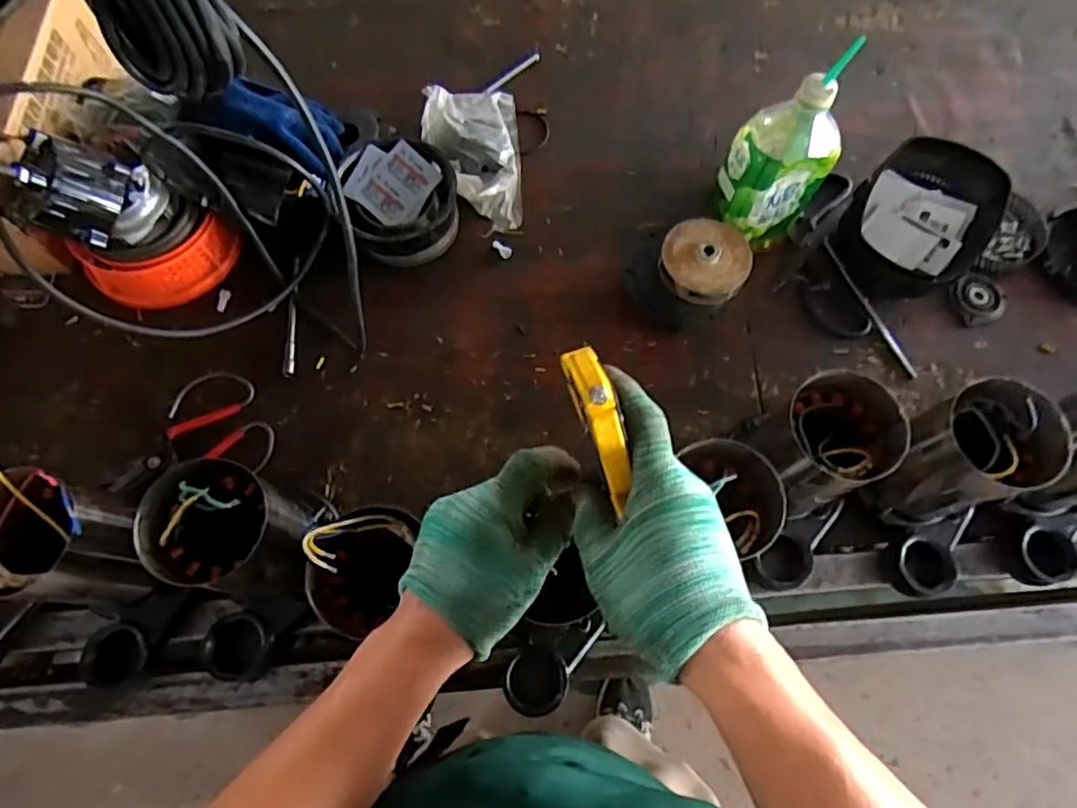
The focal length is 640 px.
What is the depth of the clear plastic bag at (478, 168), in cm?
75.0
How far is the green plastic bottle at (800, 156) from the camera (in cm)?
65.1
